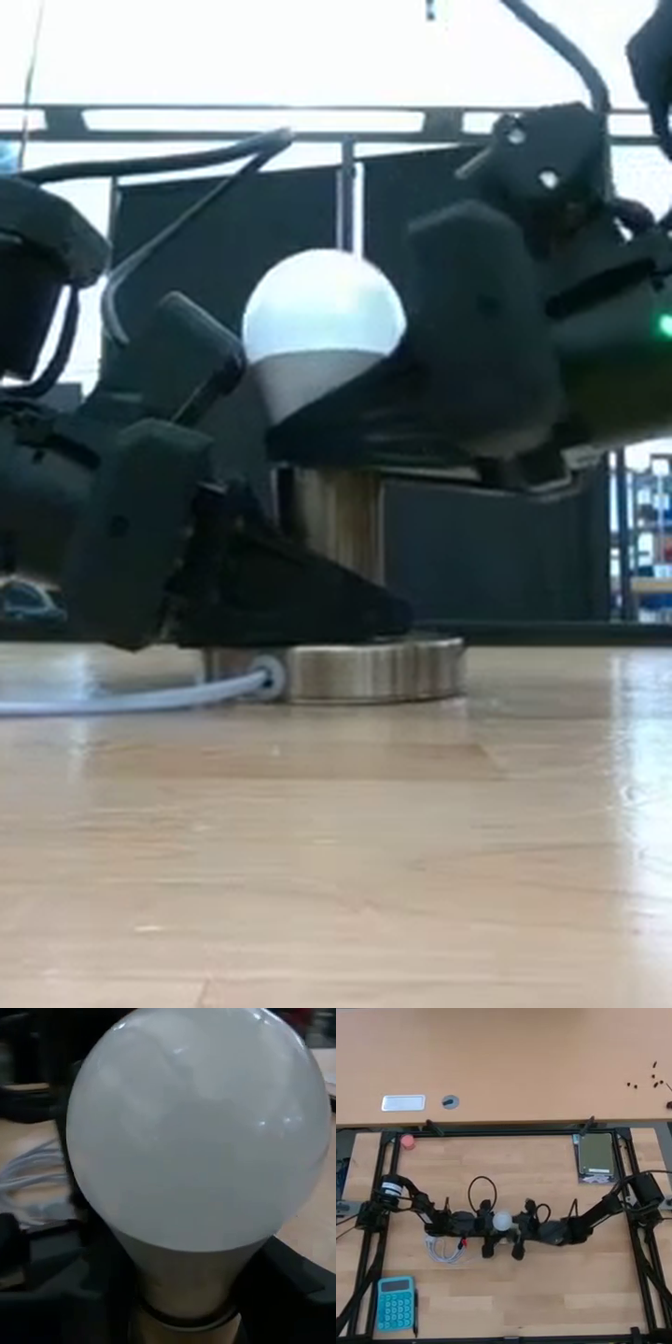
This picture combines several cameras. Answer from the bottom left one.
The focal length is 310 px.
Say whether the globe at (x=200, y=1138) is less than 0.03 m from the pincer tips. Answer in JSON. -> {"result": false}
